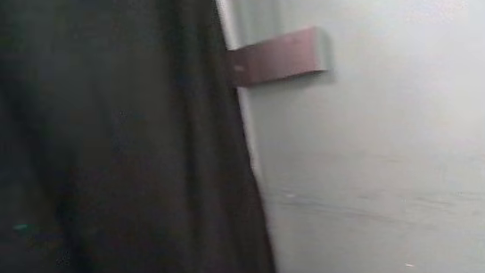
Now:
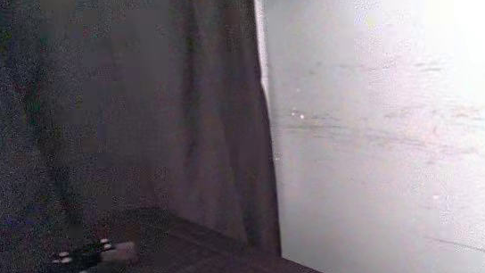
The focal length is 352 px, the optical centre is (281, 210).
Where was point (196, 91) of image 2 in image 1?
[197, 182]
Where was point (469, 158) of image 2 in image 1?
[431, 233]
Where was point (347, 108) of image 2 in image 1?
[327, 190]
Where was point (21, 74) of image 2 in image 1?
[55, 192]
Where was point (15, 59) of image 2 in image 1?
[50, 181]
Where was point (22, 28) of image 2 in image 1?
[56, 157]
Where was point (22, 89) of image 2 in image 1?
[55, 204]
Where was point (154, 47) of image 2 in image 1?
[160, 152]
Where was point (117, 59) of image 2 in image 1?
[130, 167]
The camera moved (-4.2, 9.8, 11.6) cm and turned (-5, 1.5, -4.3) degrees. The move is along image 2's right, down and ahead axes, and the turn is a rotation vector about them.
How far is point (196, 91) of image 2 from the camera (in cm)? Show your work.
Same point in image 1: (197, 182)
Lens distortion: small
Without the rotation = (197, 182) rotated by (5, -1.5, 4.3) degrees = (190, 144)
Shift in y = 144 - 91 = 53 px
Pixels from centre = 144 - 210 = -66 px
Depth = (focal length · move down - pixels from centre · move ahead) / shift = (352 · 9.8 - (-66) · 11.6) / 53 = (3449.6 - (-765.6)) / 53 = 4215.2 / 53 = 79.5 cm
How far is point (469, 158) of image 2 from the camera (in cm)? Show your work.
Same point in image 1: (431, 233)
Lens distortion: small
Without the rotation = (431, 233) rotated by (5, -1.5, 4.3) degrees = (419, 213)
Shift in y = 213 - 158 = 55 px
Pixels from centre = 213 - 210 = 3 px
Depth = (focal length · move down - pixels from centre · move ahead) / shift = (352 · 9.8 - 3 · 11.6) / 55 = (3449.6 - 34.8) / 55 = 3414.8 / 55 = 62.1 cm
